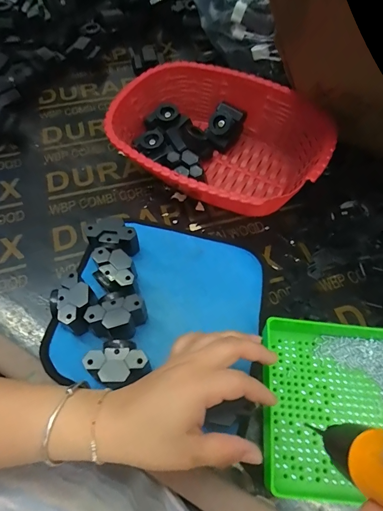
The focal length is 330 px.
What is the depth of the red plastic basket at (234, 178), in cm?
44.0
